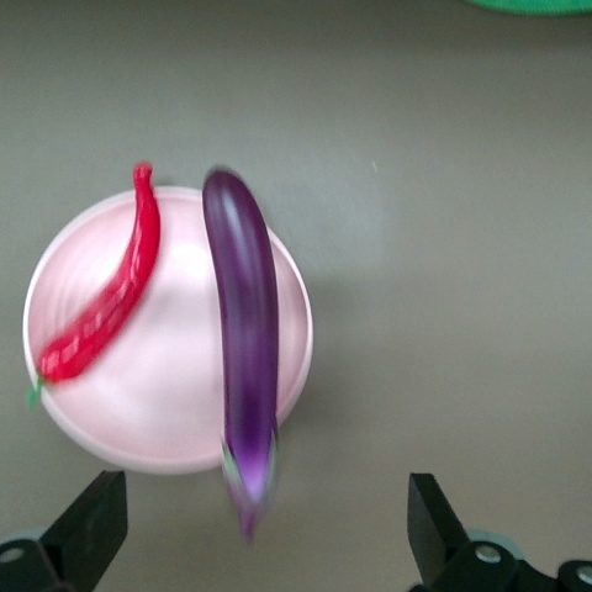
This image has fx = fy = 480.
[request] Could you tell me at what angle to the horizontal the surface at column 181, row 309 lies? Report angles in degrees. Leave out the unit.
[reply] 1
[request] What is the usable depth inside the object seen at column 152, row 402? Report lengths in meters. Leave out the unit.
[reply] 0.015
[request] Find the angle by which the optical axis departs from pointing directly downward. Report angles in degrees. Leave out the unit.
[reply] 8
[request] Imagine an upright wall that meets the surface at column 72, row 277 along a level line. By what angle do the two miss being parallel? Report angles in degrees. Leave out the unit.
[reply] 69
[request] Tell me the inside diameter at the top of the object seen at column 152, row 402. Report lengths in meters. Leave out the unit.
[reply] 0.188
